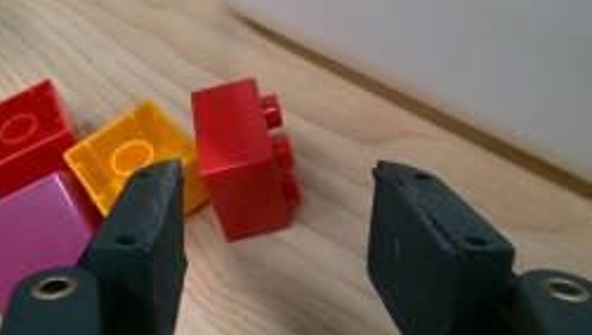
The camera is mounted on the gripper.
1. How far away from the viewer does the orange block at (133, 154) sit?
5.8 in
2. Determine the distance from the dark red block at (244, 156) to the magenta block at (34, 234).
2.3 in
3. Between the spot at (5, 192) and the magenta block at (34, 234), which is further from where the shot was taken?
the spot at (5, 192)
4. Is the spot at (385, 107) less than 10 in from the camera? Yes or no?
yes
5. Which is nearer in depth, the spot at (314, 300) or the spot at (487, 307)?
the spot at (487, 307)
6. Give me the depth of the spot at (340, 260).
5.5 in
